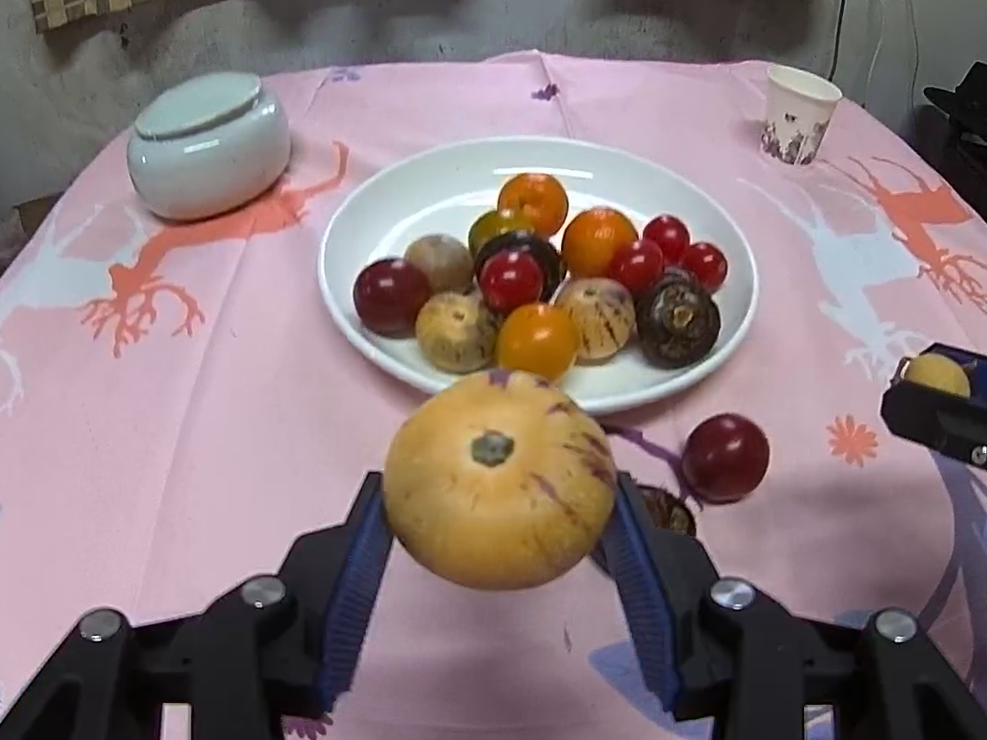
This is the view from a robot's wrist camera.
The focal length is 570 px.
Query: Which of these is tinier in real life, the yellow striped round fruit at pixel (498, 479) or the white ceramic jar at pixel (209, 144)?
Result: the yellow striped round fruit
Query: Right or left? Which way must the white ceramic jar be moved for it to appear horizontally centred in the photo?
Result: right
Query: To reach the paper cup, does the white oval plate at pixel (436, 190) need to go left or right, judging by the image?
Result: right
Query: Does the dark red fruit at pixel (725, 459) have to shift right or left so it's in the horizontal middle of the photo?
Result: left
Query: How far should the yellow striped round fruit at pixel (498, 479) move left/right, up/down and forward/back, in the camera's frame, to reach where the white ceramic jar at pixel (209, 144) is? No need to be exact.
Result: left 21 centimeters, up 17 centimeters and forward 26 centimeters
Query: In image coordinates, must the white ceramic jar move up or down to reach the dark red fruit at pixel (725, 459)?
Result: down
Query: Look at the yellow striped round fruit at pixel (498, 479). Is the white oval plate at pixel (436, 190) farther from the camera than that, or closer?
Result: farther
